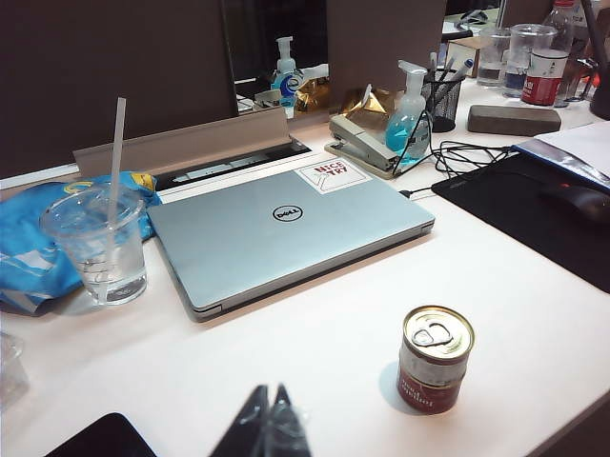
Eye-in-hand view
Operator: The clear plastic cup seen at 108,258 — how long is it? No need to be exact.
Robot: It comes to about 12 cm.
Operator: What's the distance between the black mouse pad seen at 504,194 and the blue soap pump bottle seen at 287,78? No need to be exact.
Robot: 57 cm
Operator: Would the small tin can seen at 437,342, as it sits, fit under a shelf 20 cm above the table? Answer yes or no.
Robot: yes
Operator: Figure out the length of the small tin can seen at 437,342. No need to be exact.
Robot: Around 9 cm, longest side.
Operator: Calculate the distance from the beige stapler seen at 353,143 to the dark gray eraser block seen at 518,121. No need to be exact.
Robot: Somewhere around 33 cm.
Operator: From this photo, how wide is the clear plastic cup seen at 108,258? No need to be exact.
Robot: Approximately 8 cm.
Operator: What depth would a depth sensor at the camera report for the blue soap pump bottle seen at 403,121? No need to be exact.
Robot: That's 70 cm.
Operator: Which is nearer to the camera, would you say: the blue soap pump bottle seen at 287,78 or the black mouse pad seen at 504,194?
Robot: Pretty sure it's the black mouse pad.
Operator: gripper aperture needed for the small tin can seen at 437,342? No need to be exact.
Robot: Best guess: 5 cm.
